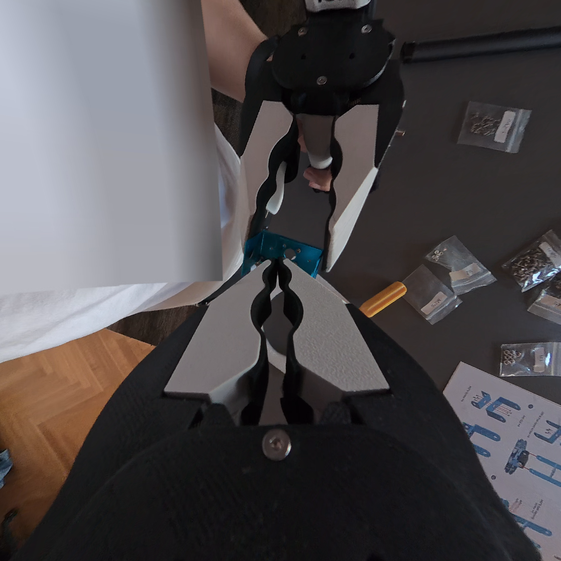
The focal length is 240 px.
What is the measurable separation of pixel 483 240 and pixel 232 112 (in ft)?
4.77

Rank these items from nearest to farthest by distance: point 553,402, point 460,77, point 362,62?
point 362,62, point 460,77, point 553,402

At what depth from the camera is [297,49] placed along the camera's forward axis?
5.98 inches

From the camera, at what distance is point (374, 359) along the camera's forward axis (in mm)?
73

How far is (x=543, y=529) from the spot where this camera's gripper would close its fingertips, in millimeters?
459

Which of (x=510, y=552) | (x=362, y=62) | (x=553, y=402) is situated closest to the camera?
(x=510, y=552)

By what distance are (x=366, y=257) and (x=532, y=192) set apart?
0.18 m

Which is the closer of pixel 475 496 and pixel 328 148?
pixel 475 496

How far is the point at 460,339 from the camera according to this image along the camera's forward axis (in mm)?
277

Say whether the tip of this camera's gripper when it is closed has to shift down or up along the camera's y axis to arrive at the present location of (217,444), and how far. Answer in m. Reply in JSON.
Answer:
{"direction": "down", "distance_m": 0.048}

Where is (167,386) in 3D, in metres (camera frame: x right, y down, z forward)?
(-0.031, 0.030, 0.066)

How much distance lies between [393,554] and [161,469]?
0.04m

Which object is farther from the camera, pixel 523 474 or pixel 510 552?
pixel 523 474

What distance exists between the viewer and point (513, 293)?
0.26m

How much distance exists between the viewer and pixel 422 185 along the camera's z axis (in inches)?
10.26

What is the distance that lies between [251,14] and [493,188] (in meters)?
1.67

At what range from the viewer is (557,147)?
0.24 m

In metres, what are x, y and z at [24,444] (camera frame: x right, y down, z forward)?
(-1.900, 1.221, 1.748)

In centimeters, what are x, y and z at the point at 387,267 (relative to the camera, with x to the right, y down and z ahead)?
(12.5, -1.6, 27.6)

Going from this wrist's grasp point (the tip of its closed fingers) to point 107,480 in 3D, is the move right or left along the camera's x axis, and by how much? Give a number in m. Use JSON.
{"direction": "left", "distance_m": 0.034}

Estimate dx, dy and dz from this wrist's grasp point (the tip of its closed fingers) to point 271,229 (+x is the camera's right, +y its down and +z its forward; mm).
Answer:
(-9, -48, 131)

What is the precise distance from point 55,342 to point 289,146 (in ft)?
0.84

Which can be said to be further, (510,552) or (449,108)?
(449,108)

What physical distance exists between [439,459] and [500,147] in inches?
12.99

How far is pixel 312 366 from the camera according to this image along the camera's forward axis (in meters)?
0.07

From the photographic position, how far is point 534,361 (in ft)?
0.88

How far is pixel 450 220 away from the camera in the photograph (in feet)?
0.86
